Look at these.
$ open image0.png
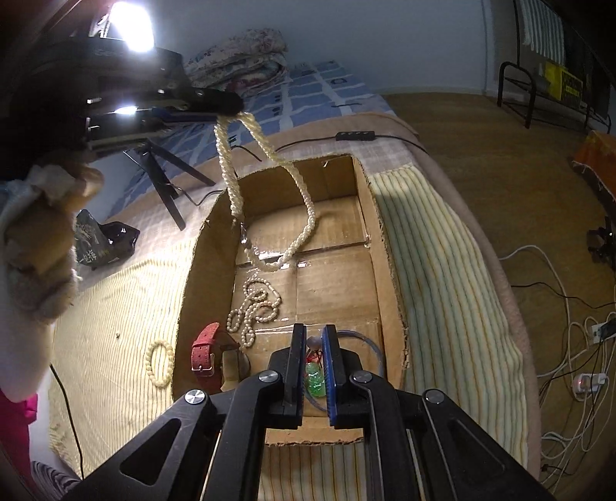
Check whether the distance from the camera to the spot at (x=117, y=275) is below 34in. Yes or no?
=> yes
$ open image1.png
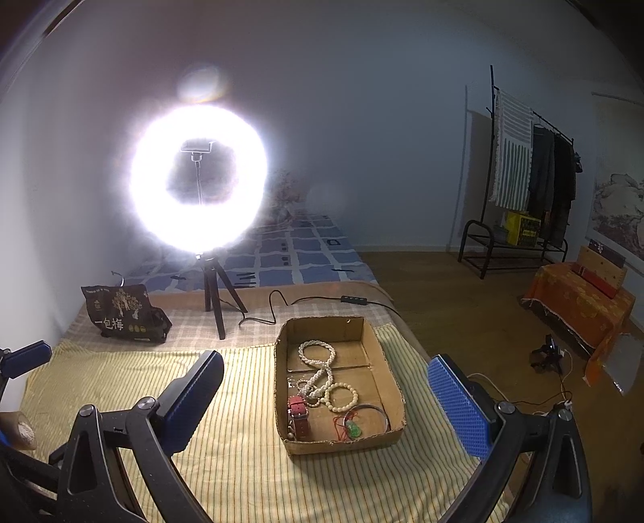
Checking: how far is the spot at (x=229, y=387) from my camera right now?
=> ~15.3in
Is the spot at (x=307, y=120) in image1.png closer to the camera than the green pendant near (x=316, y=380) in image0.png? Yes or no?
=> no
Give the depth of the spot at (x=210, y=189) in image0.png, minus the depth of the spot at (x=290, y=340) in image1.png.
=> -3.3in
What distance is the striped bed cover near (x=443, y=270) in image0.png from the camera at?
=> ~8.0in
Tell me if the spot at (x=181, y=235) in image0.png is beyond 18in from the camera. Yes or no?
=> no
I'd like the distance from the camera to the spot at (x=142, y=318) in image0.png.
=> ~11.2in
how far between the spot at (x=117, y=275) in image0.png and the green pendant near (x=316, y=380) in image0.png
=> ~17.2in
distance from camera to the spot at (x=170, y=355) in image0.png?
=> ~9.3in
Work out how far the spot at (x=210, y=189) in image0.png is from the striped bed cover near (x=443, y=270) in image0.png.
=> ~16.1in
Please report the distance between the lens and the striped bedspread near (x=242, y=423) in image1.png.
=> ~12.8in
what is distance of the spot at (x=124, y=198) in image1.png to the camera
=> ~30.1in
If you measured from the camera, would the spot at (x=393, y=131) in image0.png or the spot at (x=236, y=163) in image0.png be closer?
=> the spot at (x=393, y=131) in image0.png
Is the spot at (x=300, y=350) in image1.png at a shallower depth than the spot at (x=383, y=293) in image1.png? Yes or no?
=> yes
